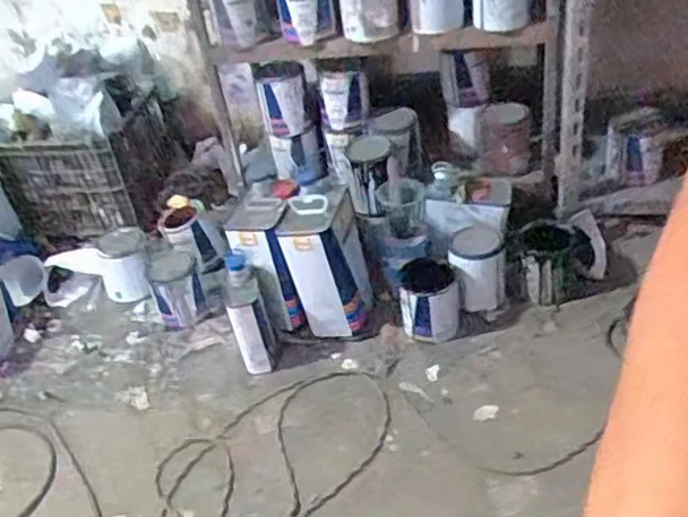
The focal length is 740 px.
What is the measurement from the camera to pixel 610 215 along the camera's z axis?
4.603 feet

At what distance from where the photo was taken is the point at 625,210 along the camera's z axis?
1424 mm

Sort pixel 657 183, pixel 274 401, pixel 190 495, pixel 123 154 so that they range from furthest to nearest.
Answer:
1. pixel 123 154
2. pixel 657 183
3. pixel 274 401
4. pixel 190 495

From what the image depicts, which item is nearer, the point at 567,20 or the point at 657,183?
the point at 567,20

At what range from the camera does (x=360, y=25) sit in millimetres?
1231

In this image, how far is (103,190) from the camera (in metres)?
1.743

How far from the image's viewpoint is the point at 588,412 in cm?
117.7

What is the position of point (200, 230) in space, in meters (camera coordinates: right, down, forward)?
(-0.298, -0.059, 1.535)

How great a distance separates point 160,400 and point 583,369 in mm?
760

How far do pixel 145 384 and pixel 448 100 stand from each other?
80.5 cm

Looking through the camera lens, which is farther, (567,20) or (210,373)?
(210,373)

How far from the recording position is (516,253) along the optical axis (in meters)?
1.335

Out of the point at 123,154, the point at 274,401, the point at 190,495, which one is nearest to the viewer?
the point at 190,495

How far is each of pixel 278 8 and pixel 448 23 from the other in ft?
0.970

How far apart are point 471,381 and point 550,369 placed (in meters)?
0.139

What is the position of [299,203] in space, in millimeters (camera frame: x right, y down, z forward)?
(-77, -95, 1281)

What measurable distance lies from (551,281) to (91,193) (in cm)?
107.7

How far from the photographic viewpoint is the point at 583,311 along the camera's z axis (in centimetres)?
134.0

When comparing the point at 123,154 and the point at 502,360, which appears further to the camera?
the point at 123,154

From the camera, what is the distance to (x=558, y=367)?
4.143 feet

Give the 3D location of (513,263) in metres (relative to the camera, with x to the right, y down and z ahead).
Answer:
(0.307, 0.008, 1.336)

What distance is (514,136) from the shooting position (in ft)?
4.719

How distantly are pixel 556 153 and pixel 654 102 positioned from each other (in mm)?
247
